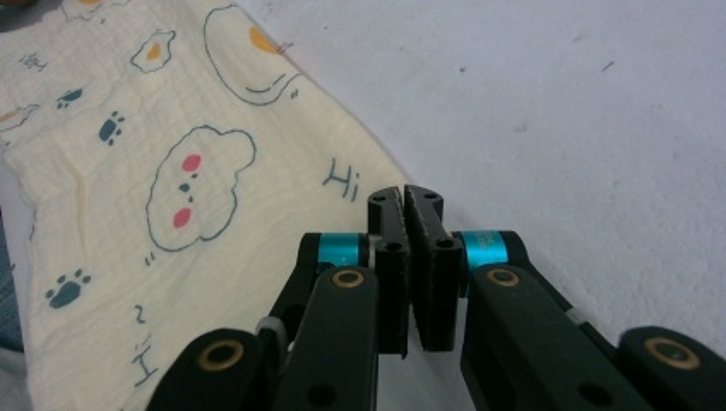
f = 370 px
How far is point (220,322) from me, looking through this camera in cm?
12.2cm
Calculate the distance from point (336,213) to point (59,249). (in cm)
13.3cm
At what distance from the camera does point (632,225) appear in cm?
9.4cm
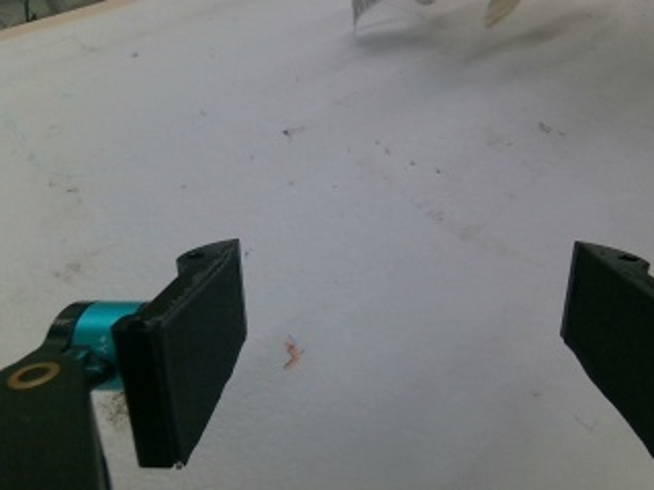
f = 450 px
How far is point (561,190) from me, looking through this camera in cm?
21.1cm
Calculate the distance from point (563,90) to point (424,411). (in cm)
22.7cm
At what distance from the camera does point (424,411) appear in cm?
14.8cm
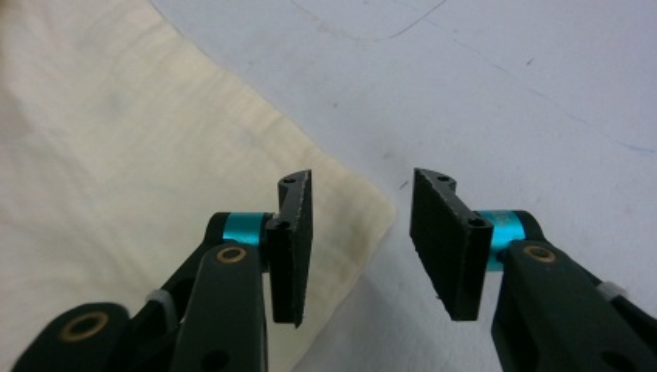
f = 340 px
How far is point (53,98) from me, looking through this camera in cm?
16.6cm
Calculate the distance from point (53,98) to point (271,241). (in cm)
16.5cm
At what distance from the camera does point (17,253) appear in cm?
13.7cm
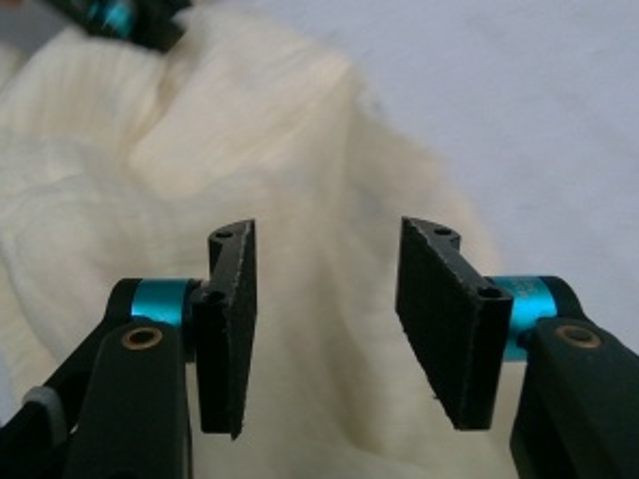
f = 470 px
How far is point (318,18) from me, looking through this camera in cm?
21.4cm
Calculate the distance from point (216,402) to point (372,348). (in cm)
7.8cm
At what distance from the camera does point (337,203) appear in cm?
16.9cm
